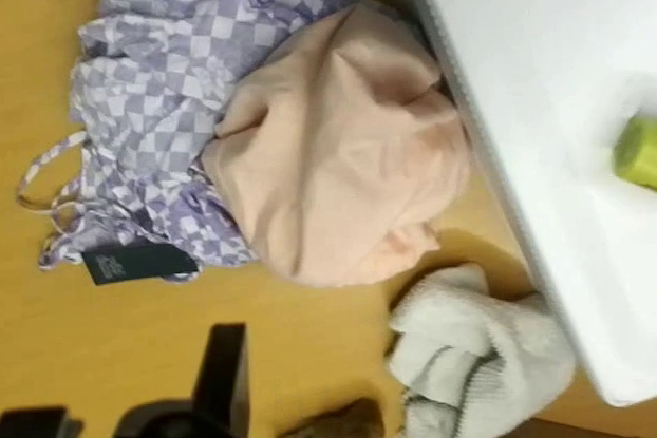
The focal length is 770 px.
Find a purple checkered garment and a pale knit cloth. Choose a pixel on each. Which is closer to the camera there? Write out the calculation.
Purple checkered garment: at (177, 48), depth ≈ 51.7 cm
Pale knit cloth: at (479, 355), depth ≈ 69.8 cm
Depths: 51.7 < 69.8
Answer: purple checkered garment
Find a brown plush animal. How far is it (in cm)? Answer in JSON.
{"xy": [335, 427], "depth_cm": 77.5}
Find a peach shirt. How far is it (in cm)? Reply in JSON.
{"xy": [340, 149], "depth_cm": 47.7}
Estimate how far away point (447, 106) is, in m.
0.52
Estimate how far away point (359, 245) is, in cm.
52.9
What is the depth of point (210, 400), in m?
0.12
